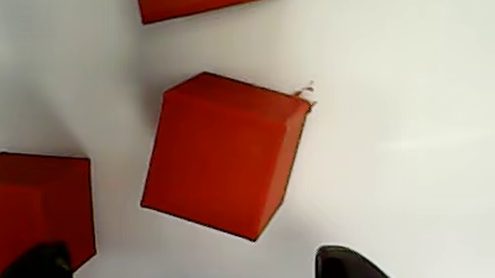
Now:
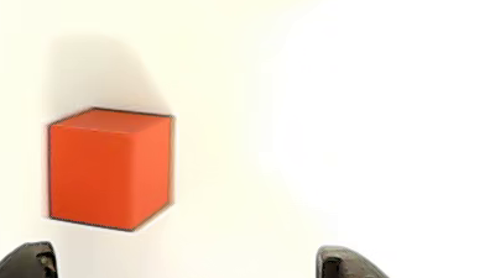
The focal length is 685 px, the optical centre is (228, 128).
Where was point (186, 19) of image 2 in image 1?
[94, 47]
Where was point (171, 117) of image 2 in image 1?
[87, 160]
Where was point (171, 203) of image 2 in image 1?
[95, 253]
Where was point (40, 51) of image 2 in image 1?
out of view
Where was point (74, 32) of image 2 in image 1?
out of view
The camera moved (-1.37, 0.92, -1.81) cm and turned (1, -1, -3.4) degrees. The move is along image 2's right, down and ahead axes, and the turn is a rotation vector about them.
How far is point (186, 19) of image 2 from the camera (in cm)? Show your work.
Match in image 1: (94, 47)
Lens distortion: small
Corrected for the turn = (94, 47) rotated by (-1, 1, 3.4) degrees = (111, 52)
Shift in x = 111 − 186 = -75 px
Pixels from centre = 111 − 228 = -117 px
Depth = (focal length × move right − pixels from centre × move ahead) ÷ shift = (685 × (-1.37) − (-117) × (-1.81)) ÷ (-75) = (-938.45 − 211.77) ÷ (-75) = -1150.22 ÷ (-75) = 15.3 cm
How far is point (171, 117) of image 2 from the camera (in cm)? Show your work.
Match in image 1: (87, 160)
Lens distortion: small
Corrected for the turn = (87, 160) rotated by (-1, 1, 3.4) degrees = (97, 164)
Shift in x = 97 − 171 = -74 px
Pixels from centre = 97 − 228 = -131 px
Depth = (focal length × move right − pixels from centre × move ahead) ÷ shift = (685 × (-1.37) − (-131) × (-1.81)) ÷ (-74) = (-938.45 − 237.11) ÷ (-74) = -1175.56 ÷ (-74) = 15.9 cm
